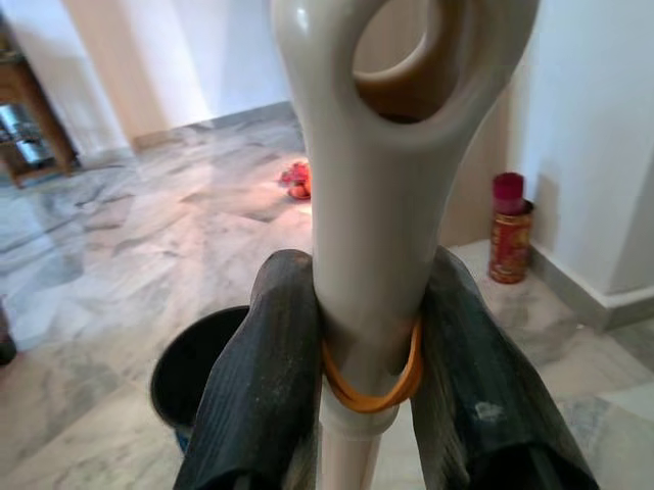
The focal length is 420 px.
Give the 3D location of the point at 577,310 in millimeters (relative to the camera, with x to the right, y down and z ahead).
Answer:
(628, 169, 1059)

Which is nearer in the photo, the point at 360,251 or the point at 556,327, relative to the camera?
the point at 360,251

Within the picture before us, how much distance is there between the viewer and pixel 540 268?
1.176 metres

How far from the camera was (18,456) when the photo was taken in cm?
101.5

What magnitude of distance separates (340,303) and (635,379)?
1.109 meters

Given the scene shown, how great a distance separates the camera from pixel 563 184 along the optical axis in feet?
3.312

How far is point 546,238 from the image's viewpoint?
3.705 ft

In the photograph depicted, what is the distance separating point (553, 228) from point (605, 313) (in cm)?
24.3

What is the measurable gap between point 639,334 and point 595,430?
29.2cm

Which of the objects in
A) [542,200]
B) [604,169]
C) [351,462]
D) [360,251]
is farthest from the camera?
[542,200]

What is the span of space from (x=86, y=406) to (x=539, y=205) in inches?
51.85

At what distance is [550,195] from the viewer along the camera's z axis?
106.6 centimetres

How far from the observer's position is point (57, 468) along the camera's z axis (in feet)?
3.193

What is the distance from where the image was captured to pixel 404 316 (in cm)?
7.3

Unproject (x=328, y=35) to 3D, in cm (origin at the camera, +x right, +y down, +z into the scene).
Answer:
(0.0, -3.6, 7.2)

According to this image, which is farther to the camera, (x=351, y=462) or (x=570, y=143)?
(x=570, y=143)

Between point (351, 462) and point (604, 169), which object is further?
point (604, 169)

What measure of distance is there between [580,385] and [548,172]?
51.2cm

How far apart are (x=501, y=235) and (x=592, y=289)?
9.72 inches

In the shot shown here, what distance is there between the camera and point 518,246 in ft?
3.667

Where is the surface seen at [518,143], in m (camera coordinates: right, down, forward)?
(0.517, -0.277, 1.146)

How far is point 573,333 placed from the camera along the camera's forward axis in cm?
102.6

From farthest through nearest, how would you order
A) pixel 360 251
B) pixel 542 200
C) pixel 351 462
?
pixel 542 200 → pixel 351 462 → pixel 360 251
